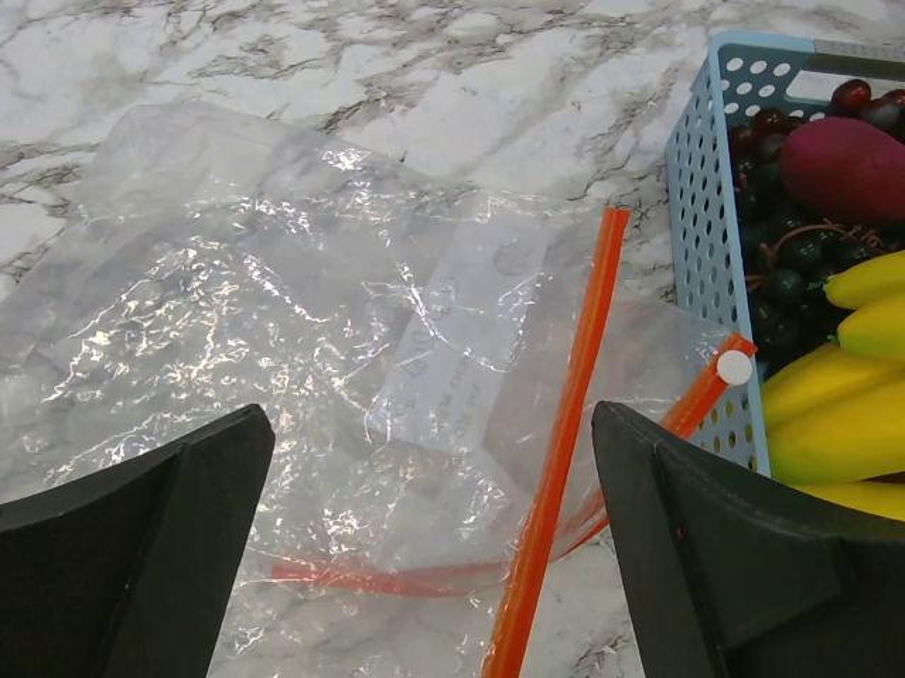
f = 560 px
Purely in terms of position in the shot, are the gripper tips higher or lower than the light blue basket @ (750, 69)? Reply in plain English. The gripper tips are lower in the shot.
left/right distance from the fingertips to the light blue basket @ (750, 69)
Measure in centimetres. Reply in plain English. The left/right gap between the gripper fingers and the light blue basket @ (750, 69) measures 18.7 centimetres right.
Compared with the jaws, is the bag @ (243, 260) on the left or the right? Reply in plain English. The side of the gripper that the bag @ (243, 260) is on is the left.
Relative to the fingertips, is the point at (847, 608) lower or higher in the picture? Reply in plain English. The point at (847, 608) is lower in the picture.
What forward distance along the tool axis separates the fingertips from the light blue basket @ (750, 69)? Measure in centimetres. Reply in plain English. Along the tool axis, the light blue basket @ (750, 69) sits beyond the tool tip by 25.9 centimetres.
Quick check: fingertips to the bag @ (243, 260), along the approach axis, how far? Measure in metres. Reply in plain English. The along-axis distance from the fingertips to the bag @ (243, 260) works out to 0.177 metres.
